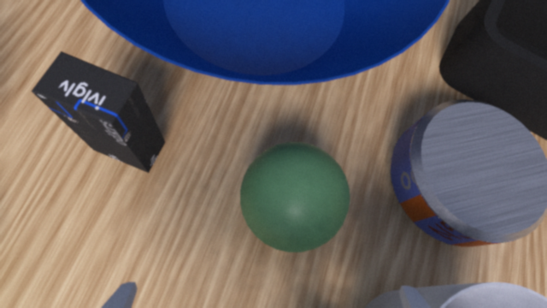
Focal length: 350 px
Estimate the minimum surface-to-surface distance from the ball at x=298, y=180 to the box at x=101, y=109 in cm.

5.4

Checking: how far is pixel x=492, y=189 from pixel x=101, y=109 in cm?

19.9

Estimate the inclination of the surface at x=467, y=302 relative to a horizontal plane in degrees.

86

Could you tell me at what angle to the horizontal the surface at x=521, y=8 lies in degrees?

90

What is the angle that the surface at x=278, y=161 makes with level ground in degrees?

36

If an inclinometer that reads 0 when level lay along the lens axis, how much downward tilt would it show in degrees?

69

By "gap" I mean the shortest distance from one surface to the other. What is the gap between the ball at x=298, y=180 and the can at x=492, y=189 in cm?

3.9

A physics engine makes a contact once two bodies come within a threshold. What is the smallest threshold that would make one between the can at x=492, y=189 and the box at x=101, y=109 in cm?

14.0

